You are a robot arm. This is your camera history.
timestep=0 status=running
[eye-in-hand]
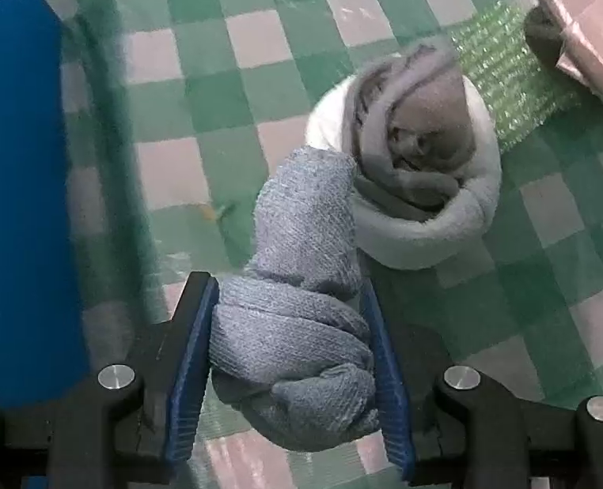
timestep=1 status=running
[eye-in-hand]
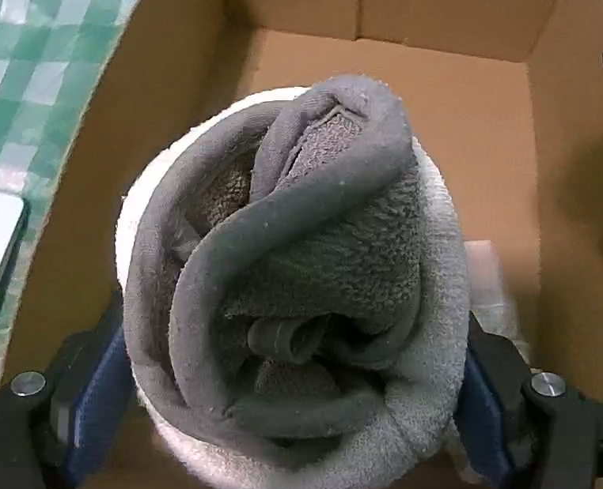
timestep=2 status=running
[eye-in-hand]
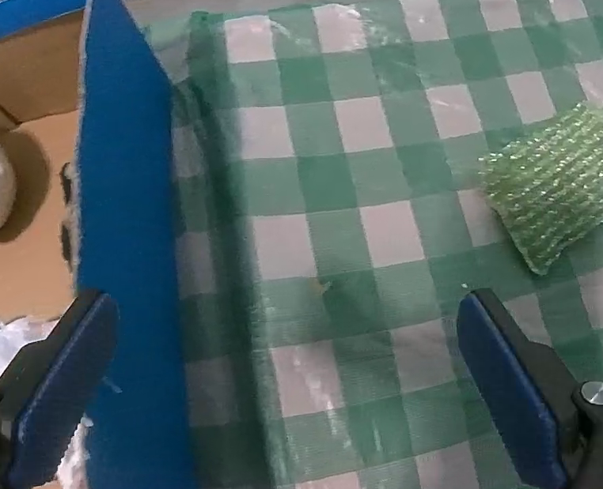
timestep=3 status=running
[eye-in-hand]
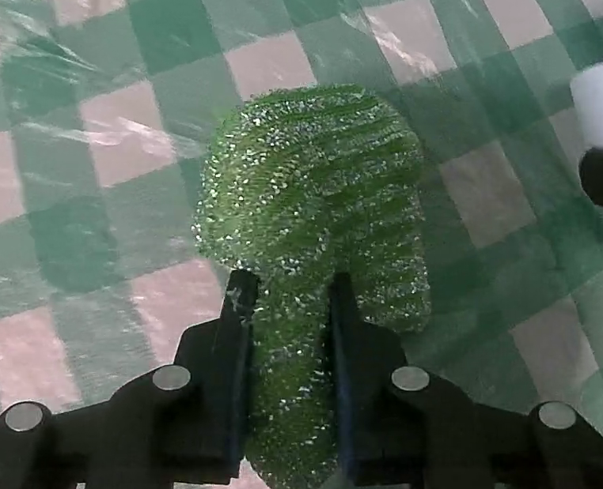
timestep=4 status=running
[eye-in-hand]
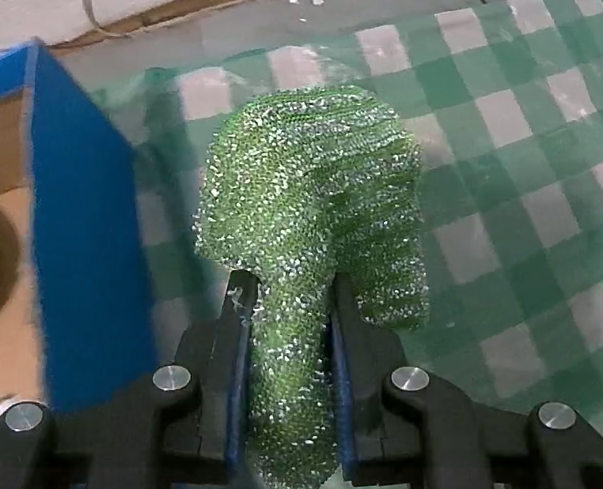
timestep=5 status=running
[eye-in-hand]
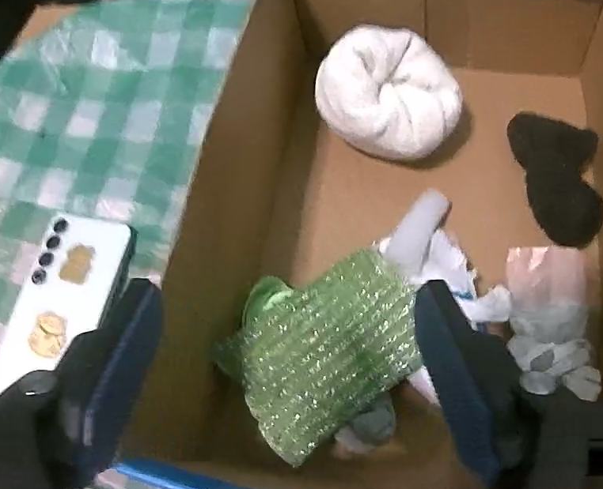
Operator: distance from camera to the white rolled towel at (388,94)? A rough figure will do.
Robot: 0.27 meters
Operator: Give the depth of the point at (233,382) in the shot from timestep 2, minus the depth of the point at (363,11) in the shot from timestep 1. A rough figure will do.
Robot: -0.05 meters
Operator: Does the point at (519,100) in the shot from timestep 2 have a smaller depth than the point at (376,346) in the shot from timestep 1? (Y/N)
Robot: N
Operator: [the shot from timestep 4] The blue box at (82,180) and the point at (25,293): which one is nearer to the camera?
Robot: The blue box at (82,180)
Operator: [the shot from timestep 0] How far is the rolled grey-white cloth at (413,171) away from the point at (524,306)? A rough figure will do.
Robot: 0.10 meters
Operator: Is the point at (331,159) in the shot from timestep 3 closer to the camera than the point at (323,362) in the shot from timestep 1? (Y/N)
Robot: N
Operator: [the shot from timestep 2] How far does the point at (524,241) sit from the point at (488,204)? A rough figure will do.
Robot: 0.03 meters
